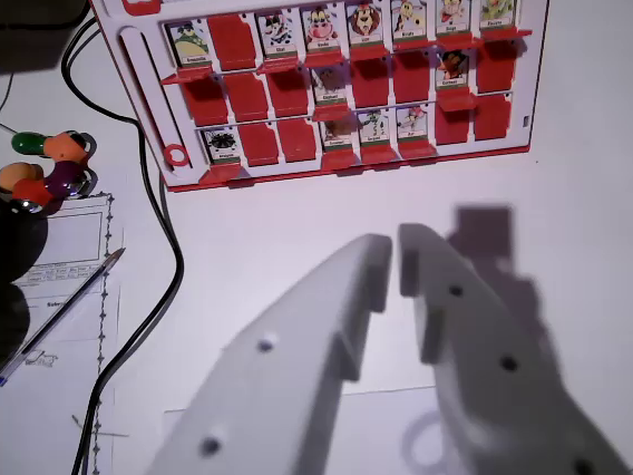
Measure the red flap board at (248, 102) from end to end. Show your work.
Real size ≈ 3.6 cm
Endpoints: (241, 72), (253, 120)
Size in the image = sqrt((253 - 241)^2 + (120 - 72)^2) = 49 px
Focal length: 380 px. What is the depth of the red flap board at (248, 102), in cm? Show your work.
Distance = focal length * real size / size in the image = 380 * 3.6 / 49 = 27.9 cm
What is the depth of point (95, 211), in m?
0.339
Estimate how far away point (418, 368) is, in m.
0.291
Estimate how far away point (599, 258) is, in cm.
30.2
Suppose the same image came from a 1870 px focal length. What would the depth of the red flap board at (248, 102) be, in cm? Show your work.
Distance = focal length * real size / size in the image = 1870 * 3.6 / 49 = 137.4 cm
